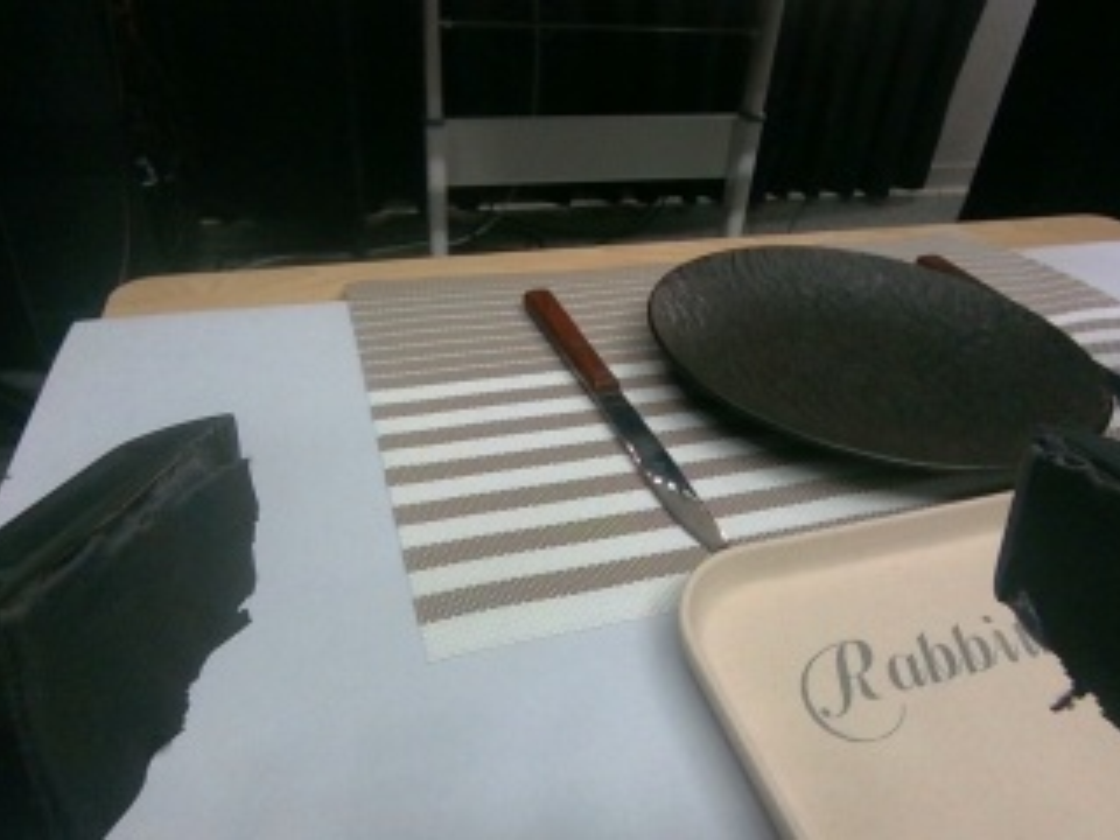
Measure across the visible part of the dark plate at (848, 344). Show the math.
Actual span: about 20.4 cm
Opposite edges: (649, 301), (1108, 415)
Span in pixels = sqrt((1108 - 649)^2 + (415 - 301)^2) = 473 px
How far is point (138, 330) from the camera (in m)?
0.376
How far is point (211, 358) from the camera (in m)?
0.357
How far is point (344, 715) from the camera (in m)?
0.209
